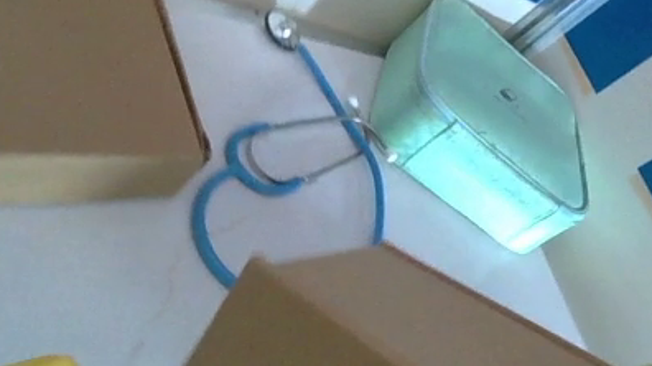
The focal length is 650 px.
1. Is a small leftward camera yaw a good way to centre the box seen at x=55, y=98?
yes
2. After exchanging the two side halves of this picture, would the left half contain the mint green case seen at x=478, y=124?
yes
